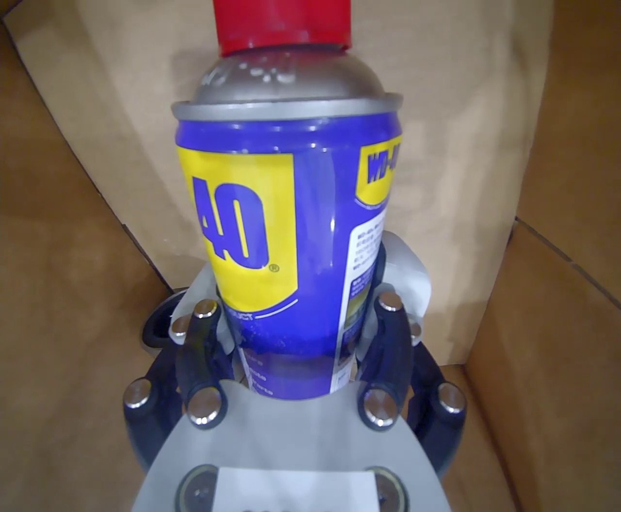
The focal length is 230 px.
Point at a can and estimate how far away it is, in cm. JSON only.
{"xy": [289, 139], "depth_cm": 4.7}
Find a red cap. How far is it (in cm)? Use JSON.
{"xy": [244, 24], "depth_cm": 4.8}
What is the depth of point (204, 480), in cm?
4.7
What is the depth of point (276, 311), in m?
0.07
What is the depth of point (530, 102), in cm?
8.3
